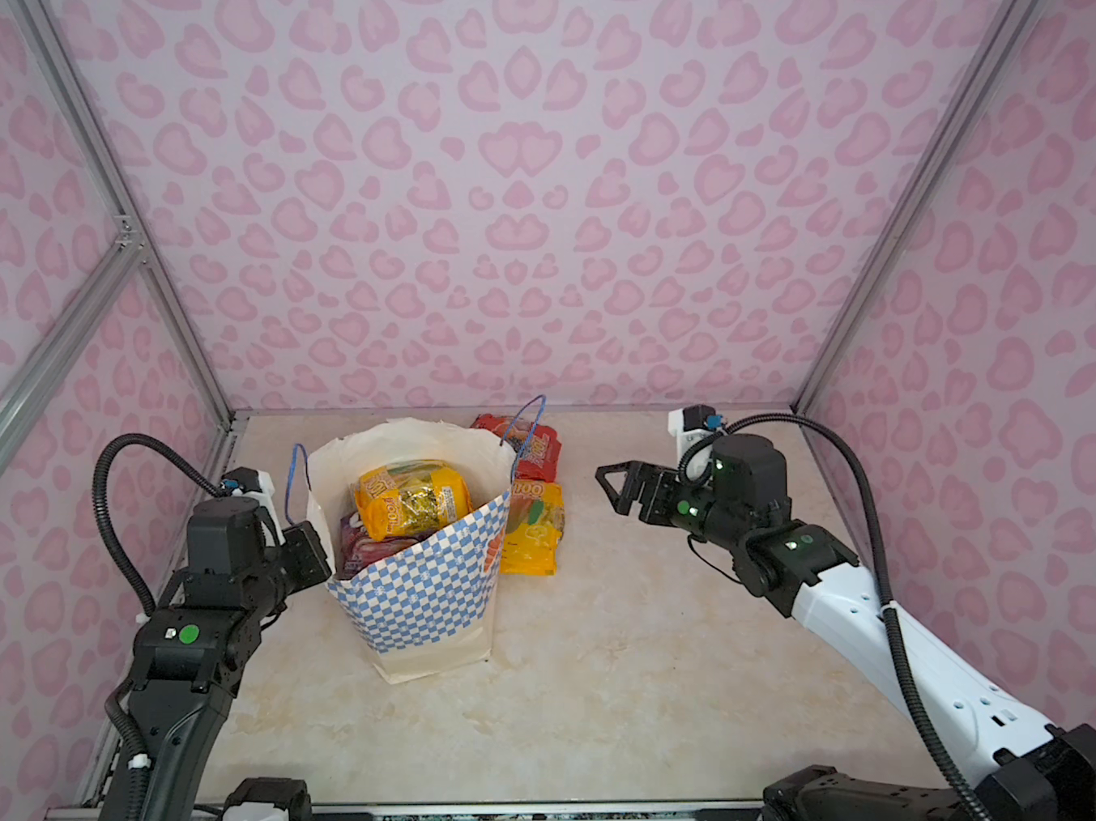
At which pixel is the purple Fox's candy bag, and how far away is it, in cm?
(357, 550), 86.9 cm
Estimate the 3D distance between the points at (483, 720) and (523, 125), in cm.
84.4
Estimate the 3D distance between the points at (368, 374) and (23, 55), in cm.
65.1
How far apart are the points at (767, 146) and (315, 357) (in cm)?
82.8
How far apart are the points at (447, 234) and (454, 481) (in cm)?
42.2
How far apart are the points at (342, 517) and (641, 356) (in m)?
0.649
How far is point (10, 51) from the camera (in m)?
0.718
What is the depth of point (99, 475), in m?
0.489
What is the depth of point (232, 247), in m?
0.984
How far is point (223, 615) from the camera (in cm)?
49.6
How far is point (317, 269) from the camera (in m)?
1.019
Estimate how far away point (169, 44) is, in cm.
77.8
